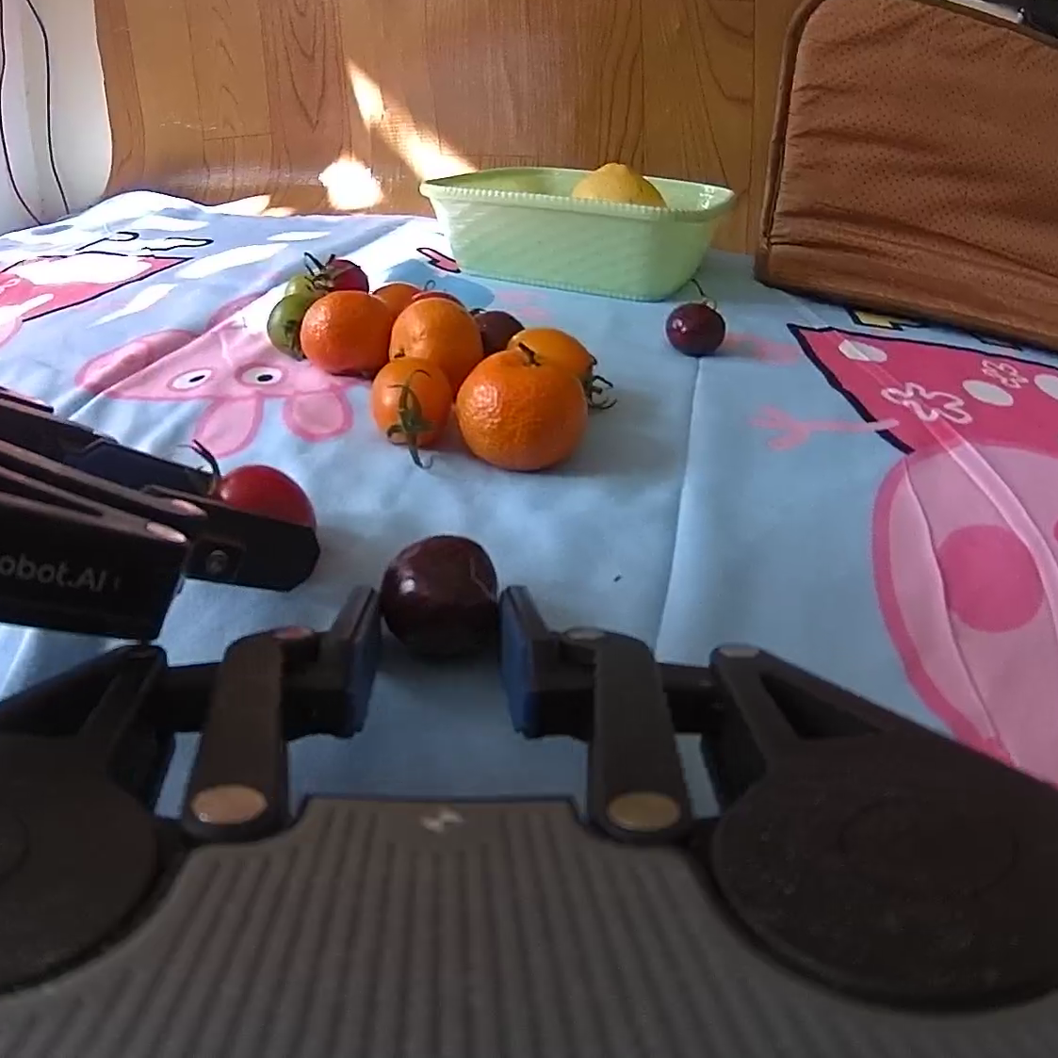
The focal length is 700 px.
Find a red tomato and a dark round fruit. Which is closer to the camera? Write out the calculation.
Red tomato: at (261, 490), depth ≈ 17.6 cm
Dark round fruit: at (439, 596), depth ≈ 13.3 cm
Depths: 13.3 < 17.6
Closer to the camera: dark round fruit
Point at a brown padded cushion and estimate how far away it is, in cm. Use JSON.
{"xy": [968, 170], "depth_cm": 38.7}
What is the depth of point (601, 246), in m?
0.349
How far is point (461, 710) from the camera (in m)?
0.144
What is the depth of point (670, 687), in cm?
8.5
